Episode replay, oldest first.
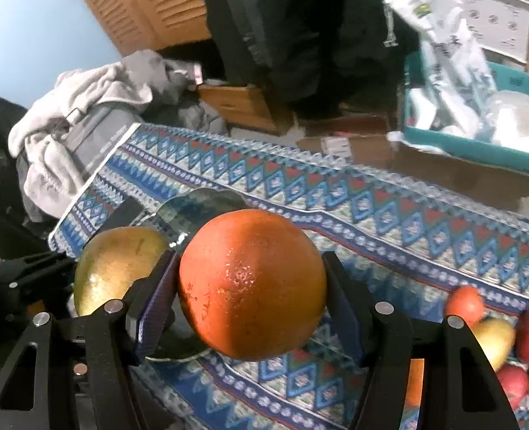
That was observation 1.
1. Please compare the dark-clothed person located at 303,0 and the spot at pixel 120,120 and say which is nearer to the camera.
It's the dark-clothed person located at 303,0.
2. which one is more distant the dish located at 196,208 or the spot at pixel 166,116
It's the spot at pixel 166,116.
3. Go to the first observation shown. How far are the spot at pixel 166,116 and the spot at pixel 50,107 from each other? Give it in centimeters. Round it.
44 cm or so.
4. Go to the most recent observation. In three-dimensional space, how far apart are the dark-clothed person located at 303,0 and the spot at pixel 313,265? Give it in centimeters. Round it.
roughly 48 cm
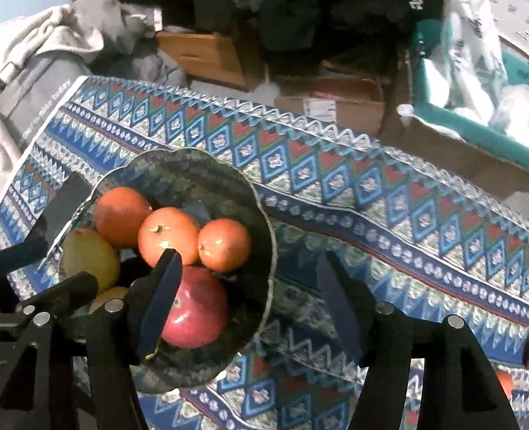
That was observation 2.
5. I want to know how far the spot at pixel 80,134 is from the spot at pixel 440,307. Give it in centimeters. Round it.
Close to 55 cm.
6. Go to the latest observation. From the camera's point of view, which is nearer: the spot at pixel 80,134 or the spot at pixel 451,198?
Closer: the spot at pixel 451,198
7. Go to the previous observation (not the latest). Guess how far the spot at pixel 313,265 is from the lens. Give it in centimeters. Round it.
Somewhere near 10 cm.
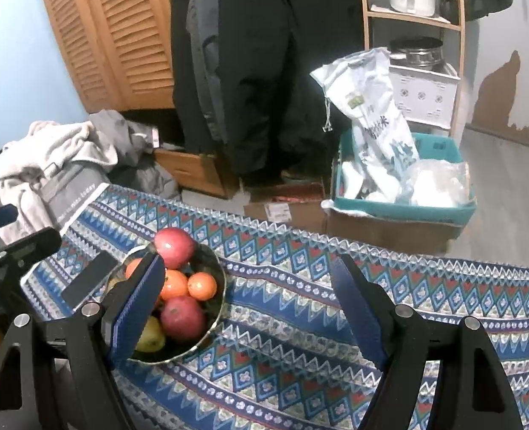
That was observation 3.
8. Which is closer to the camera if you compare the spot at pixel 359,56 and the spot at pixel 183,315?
Looks like the spot at pixel 183,315.
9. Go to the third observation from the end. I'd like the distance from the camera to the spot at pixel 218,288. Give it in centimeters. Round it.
9 cm, roughly.
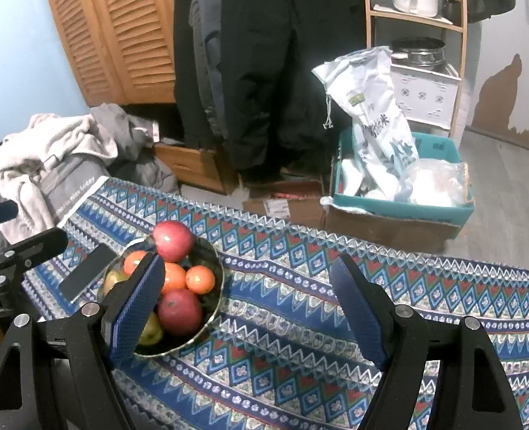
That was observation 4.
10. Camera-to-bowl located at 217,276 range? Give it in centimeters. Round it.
41 cm.
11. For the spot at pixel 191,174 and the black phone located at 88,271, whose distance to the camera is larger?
The spot at pixel 191,174 is deeper.
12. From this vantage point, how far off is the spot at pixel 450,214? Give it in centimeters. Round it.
I'd say 48 cm.
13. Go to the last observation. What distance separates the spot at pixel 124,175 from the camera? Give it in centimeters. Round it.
I'd estimate 91 cm.
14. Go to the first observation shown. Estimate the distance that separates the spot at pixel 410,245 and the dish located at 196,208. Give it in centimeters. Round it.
Somewhere around 29 cm.
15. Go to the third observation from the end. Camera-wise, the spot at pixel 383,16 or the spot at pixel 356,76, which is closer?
That would be the spot at pixel 383,16.
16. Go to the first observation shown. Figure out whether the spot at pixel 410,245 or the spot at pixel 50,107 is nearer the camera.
Going with the spot at pixel 410,245.
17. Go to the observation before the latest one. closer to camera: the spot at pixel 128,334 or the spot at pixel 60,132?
Going with the spot at pixel 128,334.
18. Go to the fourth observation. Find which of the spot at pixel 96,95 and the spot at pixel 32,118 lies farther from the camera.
Farther: the spot at pixel 96,95
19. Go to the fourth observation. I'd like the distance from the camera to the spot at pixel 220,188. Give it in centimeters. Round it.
Looks like 105 cm.
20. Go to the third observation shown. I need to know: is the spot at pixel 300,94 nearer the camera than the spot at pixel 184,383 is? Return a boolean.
false
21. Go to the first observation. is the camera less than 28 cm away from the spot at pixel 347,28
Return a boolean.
false
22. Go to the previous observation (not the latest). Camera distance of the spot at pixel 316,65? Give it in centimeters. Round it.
I'd say 52 cm.
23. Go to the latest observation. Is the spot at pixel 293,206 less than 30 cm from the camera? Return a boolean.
false
